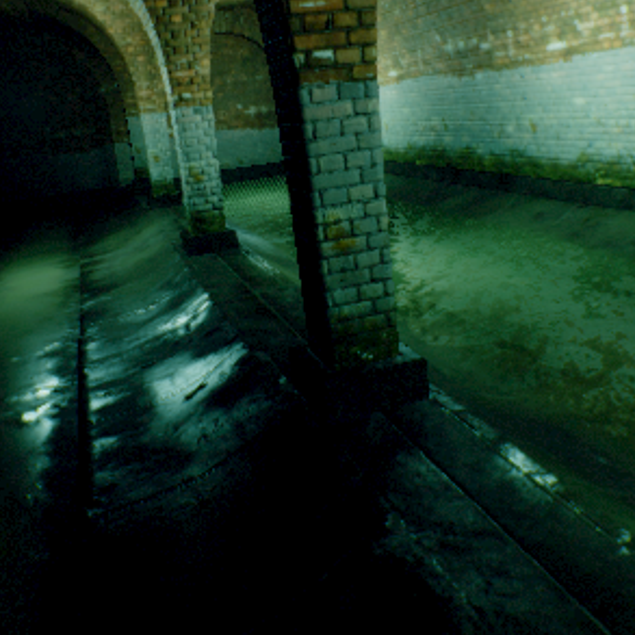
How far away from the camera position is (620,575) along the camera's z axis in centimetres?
264

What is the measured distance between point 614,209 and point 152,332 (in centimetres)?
559

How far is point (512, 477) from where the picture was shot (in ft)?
10.7

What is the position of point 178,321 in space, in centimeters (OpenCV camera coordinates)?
(-131, 1, 659)

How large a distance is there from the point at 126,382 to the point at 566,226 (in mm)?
5760

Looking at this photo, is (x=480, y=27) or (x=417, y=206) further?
(x=417, y=206)

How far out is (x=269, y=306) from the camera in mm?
6100

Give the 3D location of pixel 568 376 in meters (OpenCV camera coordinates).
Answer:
(1.72, 0.36, 5.02)

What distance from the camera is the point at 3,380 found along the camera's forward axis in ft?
21.2

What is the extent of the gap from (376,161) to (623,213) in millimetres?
5560

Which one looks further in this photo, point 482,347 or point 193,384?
point 482,347

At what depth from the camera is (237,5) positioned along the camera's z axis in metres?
16.2

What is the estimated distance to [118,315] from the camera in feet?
24.8

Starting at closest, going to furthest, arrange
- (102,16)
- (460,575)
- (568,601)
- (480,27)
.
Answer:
(568,601), (460,575), (480,27), (102,16)

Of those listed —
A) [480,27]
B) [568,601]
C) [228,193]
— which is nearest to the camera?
[568,601]

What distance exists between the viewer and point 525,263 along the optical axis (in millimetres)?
8175

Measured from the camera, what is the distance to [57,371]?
6.54m

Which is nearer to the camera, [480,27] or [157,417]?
[157,417]

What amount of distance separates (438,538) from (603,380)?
9.17 ft

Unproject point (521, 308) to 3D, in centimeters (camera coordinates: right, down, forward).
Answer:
(194, -13, 683)

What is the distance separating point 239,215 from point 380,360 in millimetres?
9675

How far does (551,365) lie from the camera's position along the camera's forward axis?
5222 mm

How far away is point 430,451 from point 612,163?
6.34m
